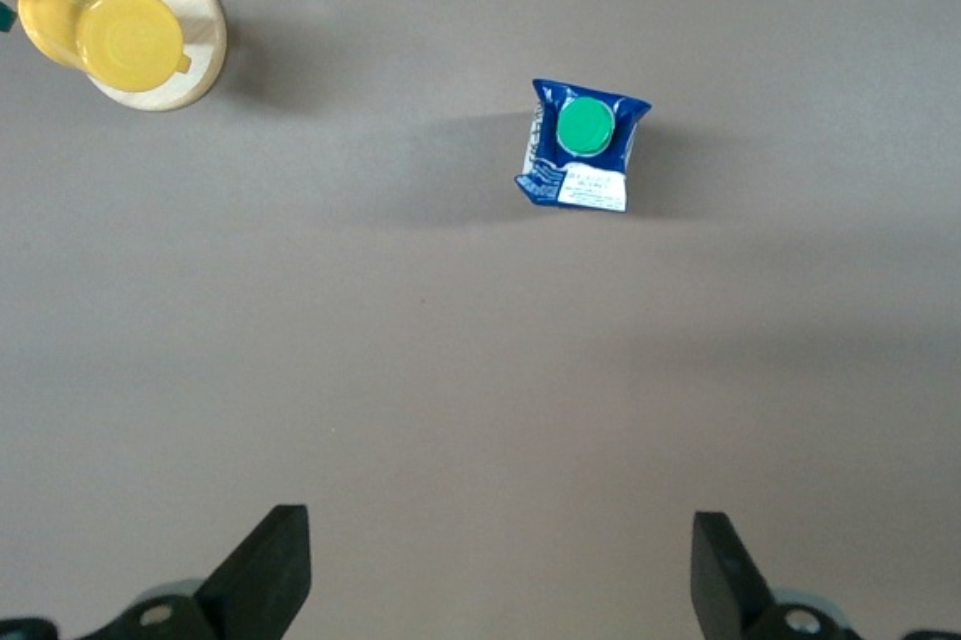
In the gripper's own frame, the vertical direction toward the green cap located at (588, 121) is up.
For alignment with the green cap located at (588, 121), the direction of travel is right.
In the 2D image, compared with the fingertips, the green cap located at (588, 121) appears higher.
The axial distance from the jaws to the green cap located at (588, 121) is 0.216 m.
